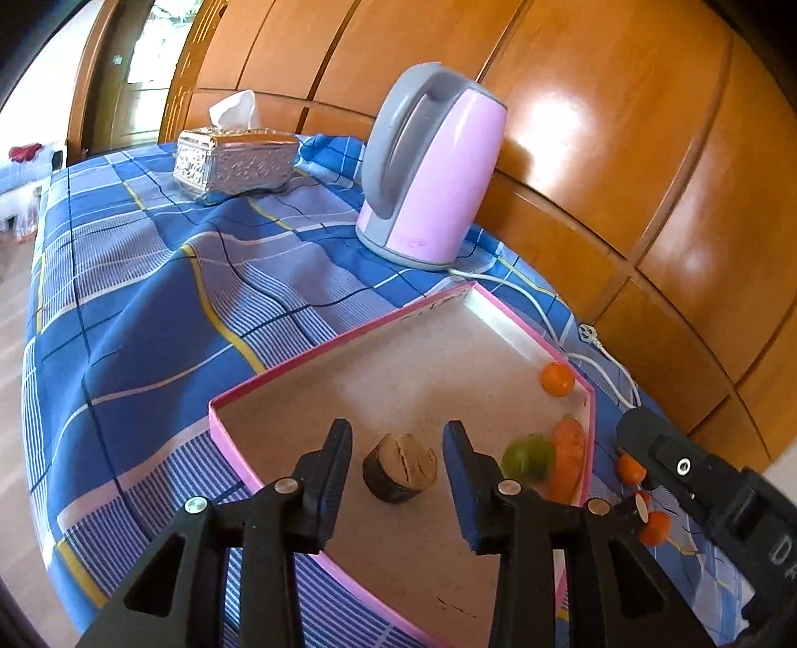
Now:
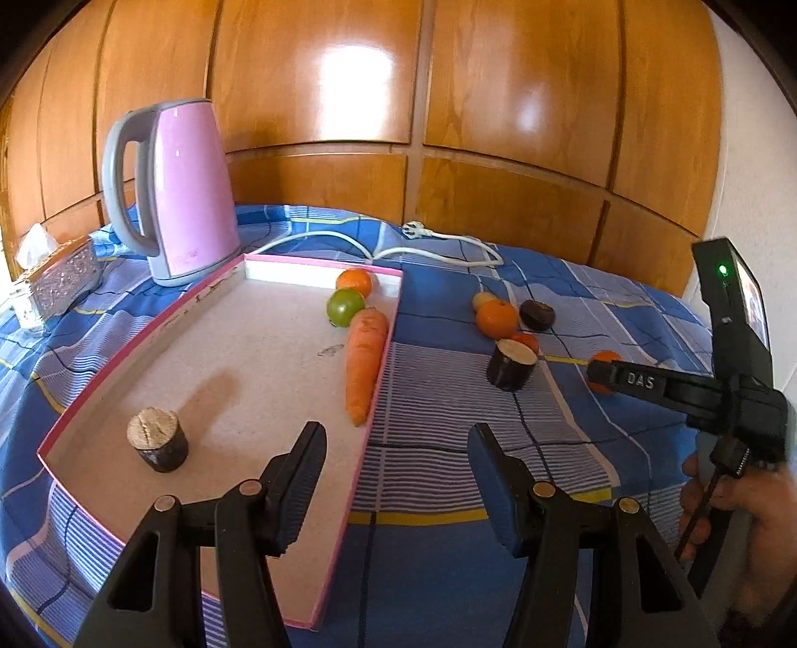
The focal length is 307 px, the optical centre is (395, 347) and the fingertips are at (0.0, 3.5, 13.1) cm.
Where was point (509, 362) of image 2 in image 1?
[636, 516]
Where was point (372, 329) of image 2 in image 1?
[582, 447]
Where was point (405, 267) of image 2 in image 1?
[590, 383]
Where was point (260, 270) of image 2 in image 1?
[481, 305]
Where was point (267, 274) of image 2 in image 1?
[484, 313]
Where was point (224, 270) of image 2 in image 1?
[456, 287]
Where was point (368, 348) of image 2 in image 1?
[579, 465]
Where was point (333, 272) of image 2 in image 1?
[542, 352]
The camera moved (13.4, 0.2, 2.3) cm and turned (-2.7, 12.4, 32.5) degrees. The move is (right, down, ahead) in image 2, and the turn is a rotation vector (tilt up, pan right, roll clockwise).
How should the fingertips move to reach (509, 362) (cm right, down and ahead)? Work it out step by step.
Match in image 1: (636, 516)
Lens distortion: too large to triangulate
Estimated depth: about 21.0 cm
Right of the camera: about 8.2 cm
Down from the camera: about 1.1 cm
Offset = (right, down, depth) - fingertips = (8.2, 1.1, 21.0) - (0.0, 3.5, 13.1) = (8.2, -2.4, 7.9) cm
Between the fingers? no
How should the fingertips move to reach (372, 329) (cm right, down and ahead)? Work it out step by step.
Match in image 1: (582, 447)
Lens distortion: too large to triangulate
Estimated depth: about 21.1 cm
Right of the camera = (x - centre x) * depth / focal length = (372 - 395) * 21.1 / 307 = -1.6 cm
Down from the camera = (y - centre y) * depth / focal length = (329 - 347) * 21.1 / 307 = -1.2 cm
Offset = (right, down, depth) - fingertips = (-1.6, -1.2, 21.1) - (0.0, 3.5, 13.1) = (-1.6, -4.7, 8.0) cm
Between the fingers? no
